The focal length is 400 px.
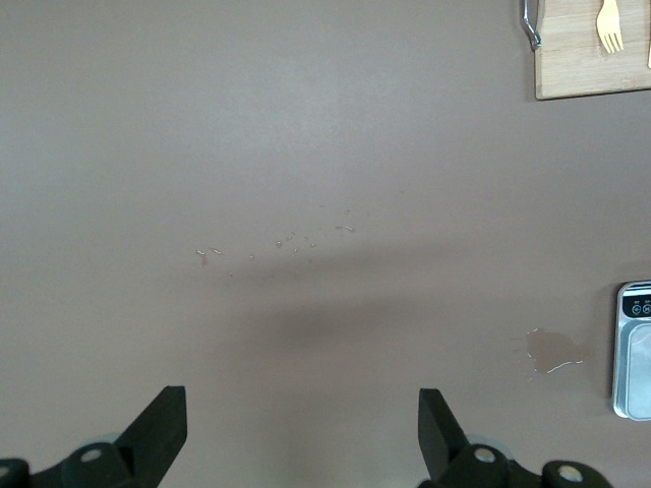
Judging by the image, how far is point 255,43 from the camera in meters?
0.481

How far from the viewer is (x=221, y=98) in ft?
1.620

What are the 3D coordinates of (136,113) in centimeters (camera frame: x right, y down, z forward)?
(-24.3, -17.1, 49.6)

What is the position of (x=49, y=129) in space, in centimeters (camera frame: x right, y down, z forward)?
(-35.7, -15.2, 49.9)

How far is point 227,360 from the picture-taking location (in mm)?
565

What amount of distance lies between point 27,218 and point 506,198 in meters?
0.638

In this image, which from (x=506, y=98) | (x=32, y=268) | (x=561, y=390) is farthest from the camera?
(x=561, y=390)

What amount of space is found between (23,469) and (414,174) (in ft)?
1.582

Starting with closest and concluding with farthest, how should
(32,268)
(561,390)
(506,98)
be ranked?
1. (506,98)
2. (32,268)
3. (561,390)

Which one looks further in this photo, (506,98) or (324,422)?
(324,422)

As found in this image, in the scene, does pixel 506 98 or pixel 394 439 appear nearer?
pixel 506 98

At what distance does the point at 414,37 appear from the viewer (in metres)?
0.481

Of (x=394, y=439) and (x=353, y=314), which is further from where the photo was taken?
(x=394, y=439)

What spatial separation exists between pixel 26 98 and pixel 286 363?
1.583ft

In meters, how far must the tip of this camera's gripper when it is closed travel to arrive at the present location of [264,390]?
0.444

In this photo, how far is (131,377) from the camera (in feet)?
1.869

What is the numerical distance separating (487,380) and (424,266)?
0.200m

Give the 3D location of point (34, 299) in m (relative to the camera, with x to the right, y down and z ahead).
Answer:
(-0.411, 0.071, 0.545)

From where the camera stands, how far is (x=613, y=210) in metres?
0.526

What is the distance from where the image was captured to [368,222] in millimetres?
527

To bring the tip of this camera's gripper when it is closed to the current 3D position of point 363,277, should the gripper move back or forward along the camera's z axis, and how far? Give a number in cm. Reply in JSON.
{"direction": "forward", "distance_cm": 37.8}

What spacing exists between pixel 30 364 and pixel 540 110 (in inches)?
30.89

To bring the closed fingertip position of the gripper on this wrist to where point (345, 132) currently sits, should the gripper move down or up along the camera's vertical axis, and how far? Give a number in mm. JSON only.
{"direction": "up", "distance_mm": 210}

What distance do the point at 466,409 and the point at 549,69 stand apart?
1.565 feet

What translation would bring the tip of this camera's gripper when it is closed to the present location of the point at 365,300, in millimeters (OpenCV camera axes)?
(62, 10, 385)

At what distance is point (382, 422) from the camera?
587mm

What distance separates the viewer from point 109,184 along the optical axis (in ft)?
1.686
